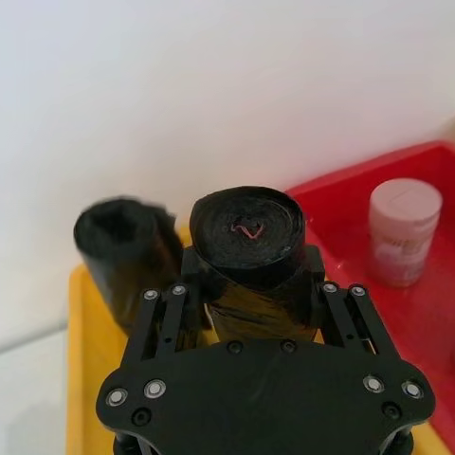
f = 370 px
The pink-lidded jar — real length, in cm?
9.3 cm
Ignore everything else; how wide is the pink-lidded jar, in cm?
4.9 cm
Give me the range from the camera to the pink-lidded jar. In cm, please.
28.6 cm
